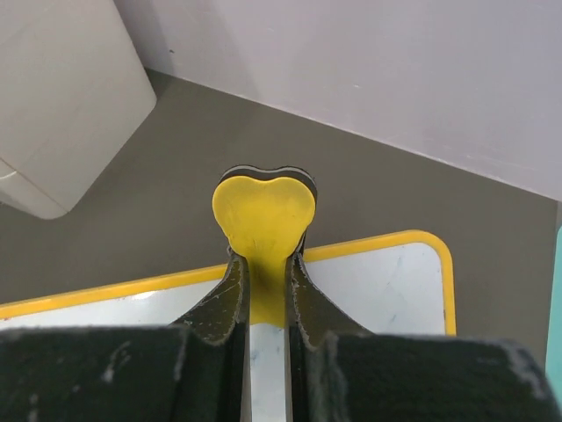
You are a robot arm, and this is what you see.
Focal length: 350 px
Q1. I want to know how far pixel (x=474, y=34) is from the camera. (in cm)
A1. 25.1

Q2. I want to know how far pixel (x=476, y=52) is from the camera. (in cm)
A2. 26.1

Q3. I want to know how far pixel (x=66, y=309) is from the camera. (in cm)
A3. 16.6

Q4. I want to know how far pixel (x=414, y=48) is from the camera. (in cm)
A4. 28.0

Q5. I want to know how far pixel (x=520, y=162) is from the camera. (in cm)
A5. 33.3

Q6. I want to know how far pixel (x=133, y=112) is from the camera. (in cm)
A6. 39.1

